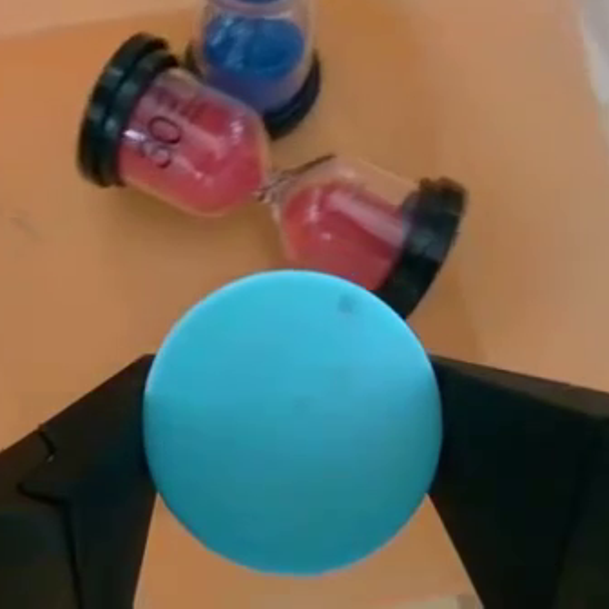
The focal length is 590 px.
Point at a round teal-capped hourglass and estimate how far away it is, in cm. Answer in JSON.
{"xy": [290, 417], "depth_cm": 8.4}
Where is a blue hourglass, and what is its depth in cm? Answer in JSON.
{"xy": [254, 38], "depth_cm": 16.5}
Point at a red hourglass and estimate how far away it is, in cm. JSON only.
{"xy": [263, 173], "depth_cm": 16.7}
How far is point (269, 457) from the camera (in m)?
0.083
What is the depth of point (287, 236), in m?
0.169
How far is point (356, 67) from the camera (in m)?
0.202
